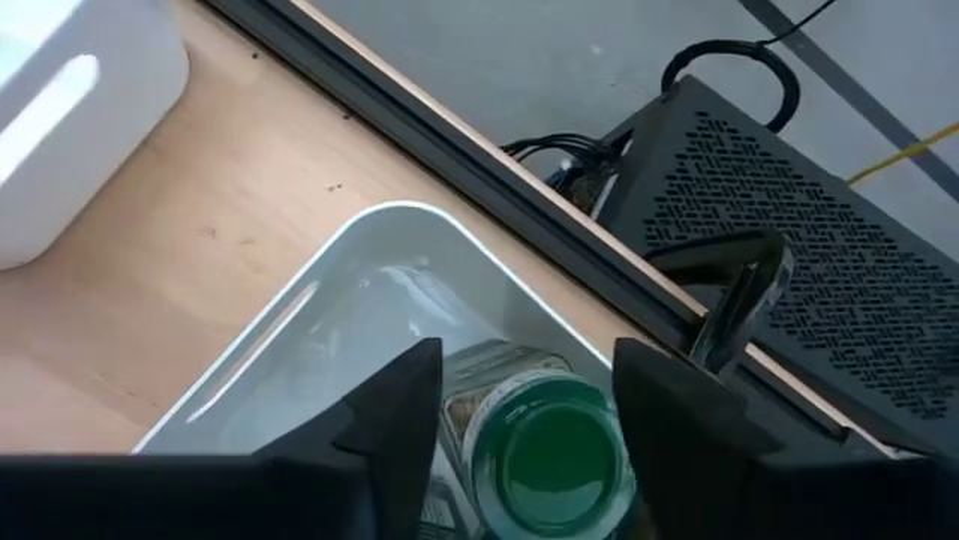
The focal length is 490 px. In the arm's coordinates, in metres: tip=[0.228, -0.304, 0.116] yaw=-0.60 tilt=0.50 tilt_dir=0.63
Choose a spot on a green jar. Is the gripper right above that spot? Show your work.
Green jar: at (558, 459)
Spot straight below the gripper: (459, 340)
Error right in the image: about 0.010 m
Error up in the image: about -0.026 m
Image right, in the arm's axes = (cos(yaw), sin(yaw)) = (cos(-0.60), sin(-0.60)) = (0.825, -0.565)
Image up, in the arm's axes = (-sin(yaw), cos(yaw)) = (0.565, 0.825)
Move = error right * image right + error up * image up = 0.010 * (0.825, -0.565) + (-0.026) * (0.565, 0.825) = (-0.006, -0.027) m
New position = tip + move = (0.228, -0.304) + (-0.006, -0.027) = (0.222, -0.331) m
Distance to move = sqrt((-0.006)^2 + (-0.027)^2) = 0.028 m
Lined up (within 0.02 m)? 0.028 >= 0.02, so no
